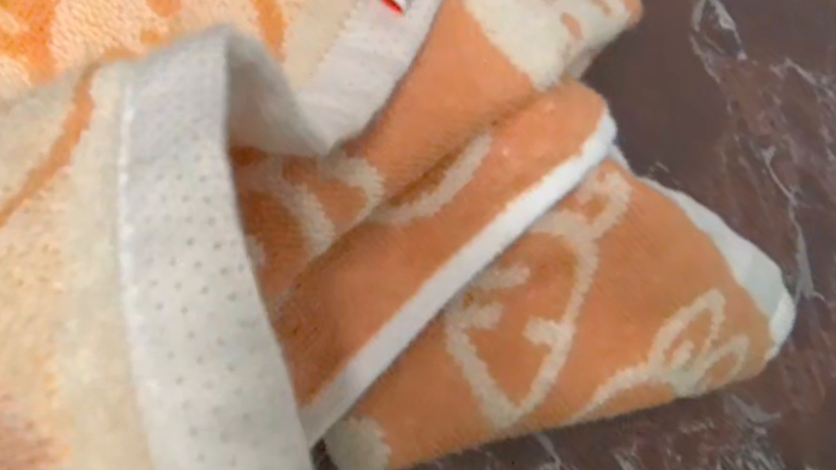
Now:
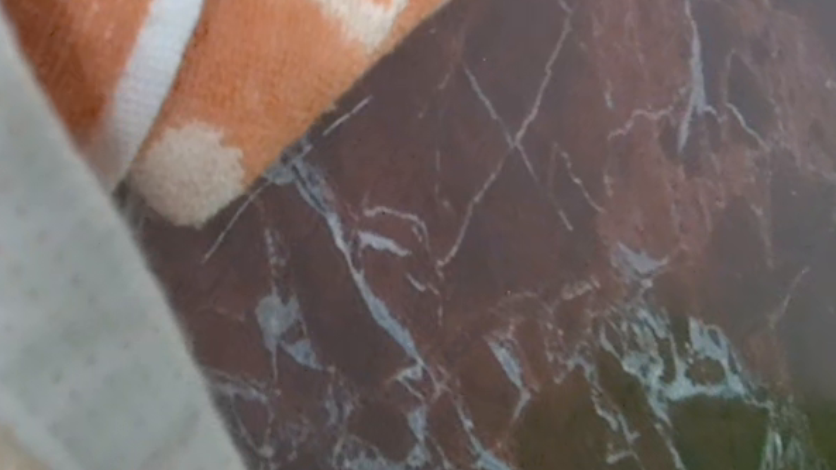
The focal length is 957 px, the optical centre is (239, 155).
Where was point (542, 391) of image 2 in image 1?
out of view
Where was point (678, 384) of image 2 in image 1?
out of view
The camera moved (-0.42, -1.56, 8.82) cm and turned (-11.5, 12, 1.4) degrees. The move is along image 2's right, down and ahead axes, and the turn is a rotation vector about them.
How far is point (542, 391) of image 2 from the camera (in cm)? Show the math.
Match in image 1: out of view, so can't triangulate
Estimated depth: about 19.4 cm
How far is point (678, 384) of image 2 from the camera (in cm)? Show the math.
Match in image 1: out of view, so can't triangulate
Estimated depth: about 22.4 cm
